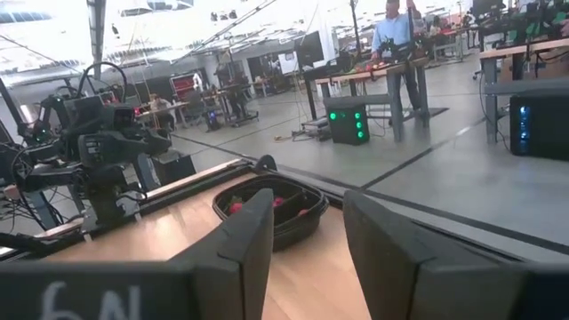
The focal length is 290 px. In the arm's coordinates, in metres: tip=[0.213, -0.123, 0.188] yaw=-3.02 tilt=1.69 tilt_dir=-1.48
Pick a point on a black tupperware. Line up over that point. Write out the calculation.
Black tupperware: pixel (303, 196)
Where the gripper would land: below the image
Offset right in the image ≈ -0.011 m
Offset up in the image ≈ 0.387 m
Image right, in the arm's axes = (cos(yaw), sin(yaw)) = (cos(-3.02), sin(-3.02)) = (-0.993, -0.121)
Image up, in the arm's axes = (-sin(yaw), cos(yaw)) = (0.121, -0.993)
Move = offset right × image right + offset up × image up = -0.011 × (-0.993, -0.121) + 0.387 × (0.121, -0.993) = (0.058, -0.383) m
Goal = tip + move = (0.213, -0.123) + (0.058, -0.383) = (0.271, -0.506) m
Distance to move = √(0.058² + (-0.383)²) = 0.387 m
Lined up to begin with (within 0.02 m)? 0.387 ≥ 0.02, so no
